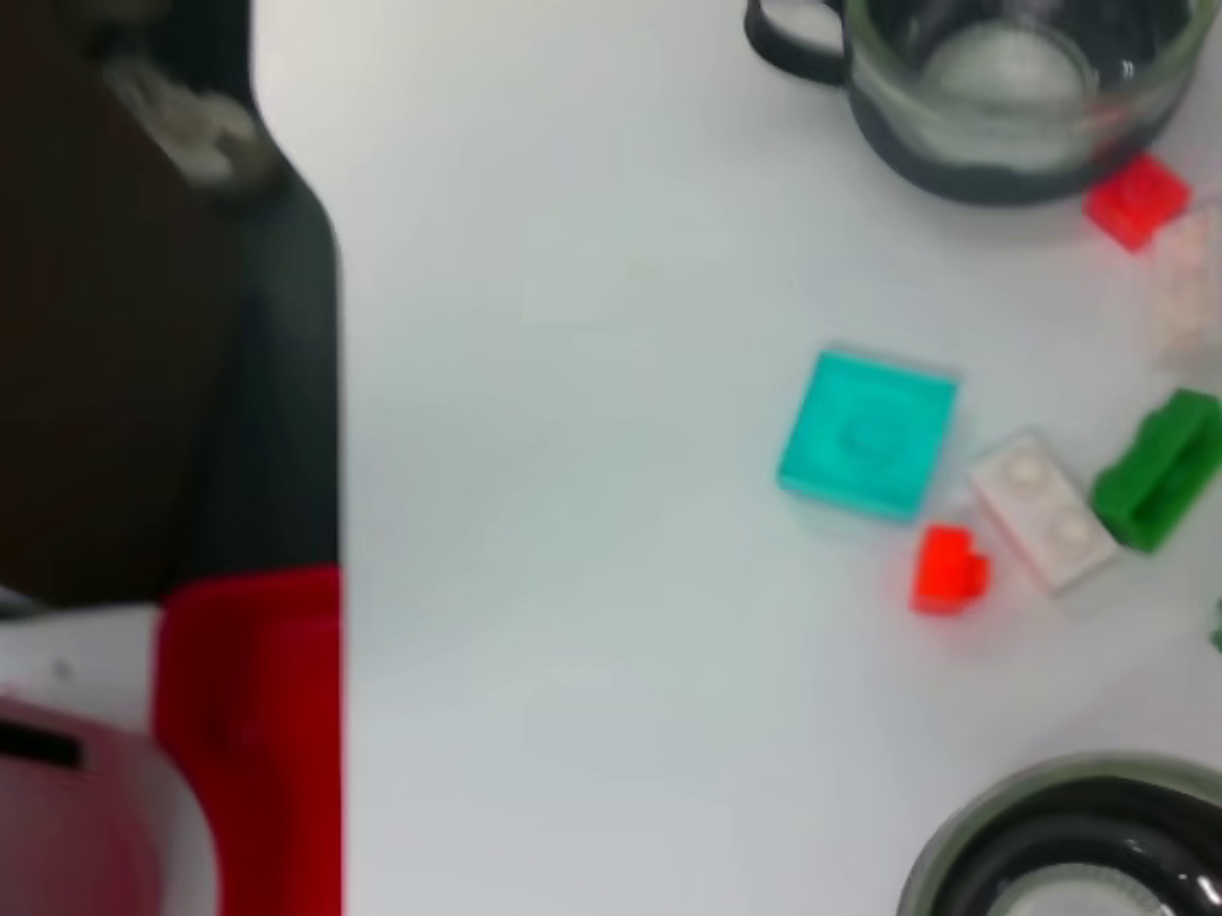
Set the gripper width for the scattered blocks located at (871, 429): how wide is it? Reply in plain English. Maybe 3.2 cm.
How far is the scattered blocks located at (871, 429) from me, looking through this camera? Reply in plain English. About 29.9 cm from the camera.
